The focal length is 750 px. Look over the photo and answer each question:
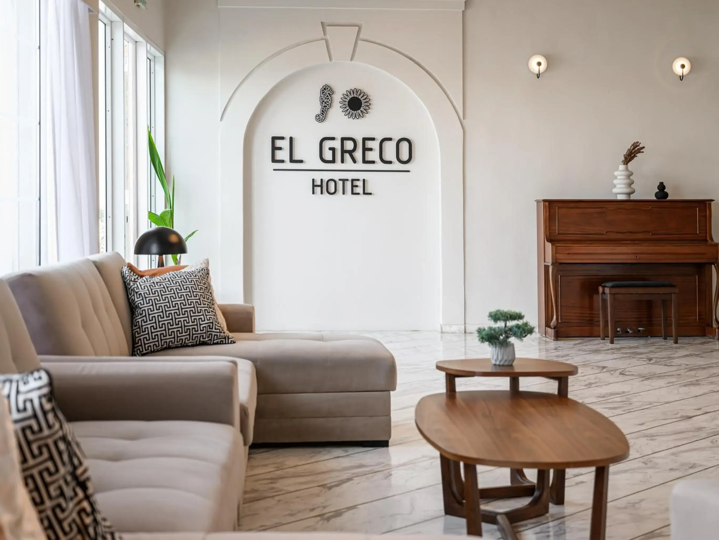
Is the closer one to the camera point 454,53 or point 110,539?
point 110,539

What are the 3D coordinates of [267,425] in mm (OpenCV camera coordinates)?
(-396, 667, 3219)

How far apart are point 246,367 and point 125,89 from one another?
3.50 metres

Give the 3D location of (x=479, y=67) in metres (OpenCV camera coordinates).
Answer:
(1.08, -1.83, 6.79)

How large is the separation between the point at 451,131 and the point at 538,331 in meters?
1.97

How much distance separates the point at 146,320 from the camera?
10.9 feet

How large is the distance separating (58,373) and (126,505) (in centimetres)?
85

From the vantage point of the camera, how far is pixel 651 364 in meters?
5.25

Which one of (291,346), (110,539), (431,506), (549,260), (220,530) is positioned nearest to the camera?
(110,539)

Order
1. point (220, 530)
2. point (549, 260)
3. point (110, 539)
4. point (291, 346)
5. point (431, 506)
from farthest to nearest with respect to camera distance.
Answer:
point (549, 260), point (291, 346), point (431, 506), point (220, 530), point (110, 539)

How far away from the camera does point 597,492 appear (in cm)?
202

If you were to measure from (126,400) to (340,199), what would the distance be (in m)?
4.77

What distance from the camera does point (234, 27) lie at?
6667mm

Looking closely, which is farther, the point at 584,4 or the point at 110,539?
the point at 584,4

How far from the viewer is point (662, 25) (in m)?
6.83

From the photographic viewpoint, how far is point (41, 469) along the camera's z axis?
107cm

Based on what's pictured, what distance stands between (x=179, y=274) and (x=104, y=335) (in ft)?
2.38

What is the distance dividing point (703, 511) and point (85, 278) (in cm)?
230

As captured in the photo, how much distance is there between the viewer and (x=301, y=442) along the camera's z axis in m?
3.27

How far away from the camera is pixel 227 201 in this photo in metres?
6.71

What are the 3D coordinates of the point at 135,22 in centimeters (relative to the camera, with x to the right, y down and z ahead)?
(-169, -187, 565)

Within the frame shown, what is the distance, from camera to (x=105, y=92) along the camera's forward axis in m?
5.38

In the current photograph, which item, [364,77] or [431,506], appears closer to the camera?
[431,506]
